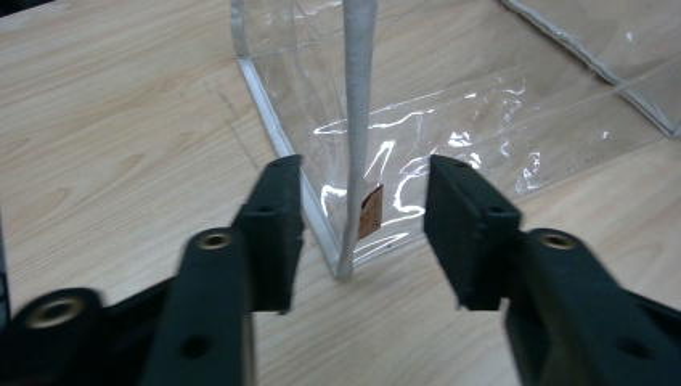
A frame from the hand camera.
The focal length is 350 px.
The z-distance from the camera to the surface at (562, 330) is five centimetres.
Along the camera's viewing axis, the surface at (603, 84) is twenty-six centimetres out.
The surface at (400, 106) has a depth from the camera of twenty-five centimetres.
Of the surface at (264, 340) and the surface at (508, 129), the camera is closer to the surface at (264, 340).
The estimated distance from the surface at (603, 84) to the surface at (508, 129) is nine centimetres.
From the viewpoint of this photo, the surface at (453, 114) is twenty-five centimetres away.
